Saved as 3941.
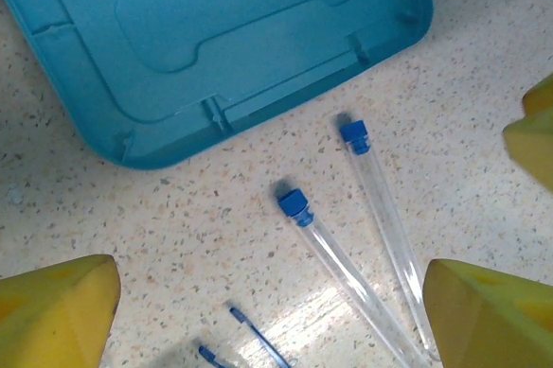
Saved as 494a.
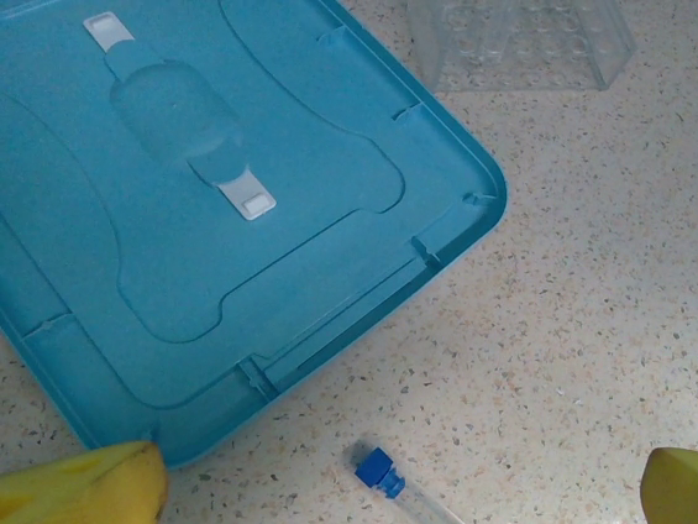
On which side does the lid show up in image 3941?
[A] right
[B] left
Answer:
B
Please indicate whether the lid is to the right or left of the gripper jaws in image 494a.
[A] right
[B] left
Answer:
B
